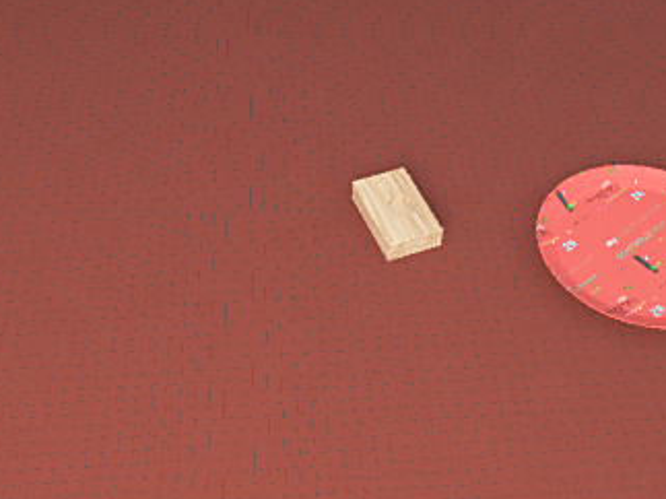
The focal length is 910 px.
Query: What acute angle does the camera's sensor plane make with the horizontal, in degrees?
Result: Approximately 41°.
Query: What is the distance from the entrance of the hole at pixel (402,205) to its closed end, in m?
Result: Approximately 0.005 metres.
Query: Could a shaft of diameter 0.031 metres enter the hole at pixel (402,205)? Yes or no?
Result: No.
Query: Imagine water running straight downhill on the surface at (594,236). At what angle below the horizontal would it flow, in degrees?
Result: Approximately 0°.
